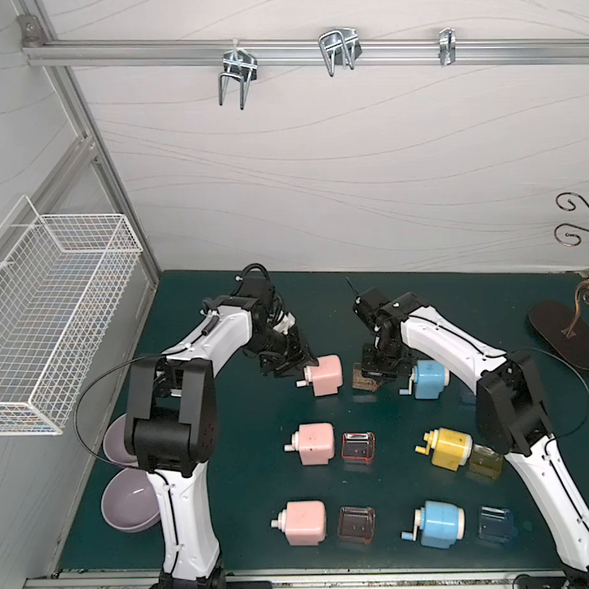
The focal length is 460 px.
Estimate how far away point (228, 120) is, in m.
0.94
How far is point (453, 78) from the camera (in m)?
0.88
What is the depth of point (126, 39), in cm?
81.6
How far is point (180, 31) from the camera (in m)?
0.82
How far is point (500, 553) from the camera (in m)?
0.81
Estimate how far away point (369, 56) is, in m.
0.82
